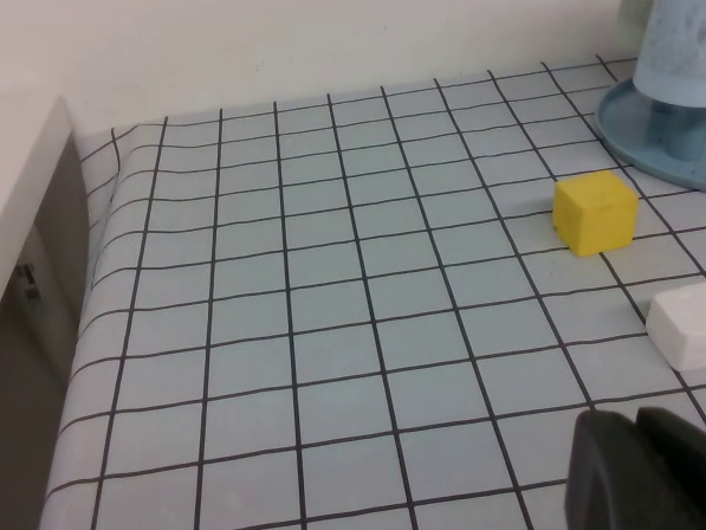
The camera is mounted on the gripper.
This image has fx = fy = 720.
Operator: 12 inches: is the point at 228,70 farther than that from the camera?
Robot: yes
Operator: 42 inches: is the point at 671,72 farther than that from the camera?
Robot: no
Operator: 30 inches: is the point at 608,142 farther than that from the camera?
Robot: no
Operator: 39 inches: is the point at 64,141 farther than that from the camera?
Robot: no
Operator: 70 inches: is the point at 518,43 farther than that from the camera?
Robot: no
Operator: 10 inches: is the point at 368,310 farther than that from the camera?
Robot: yes
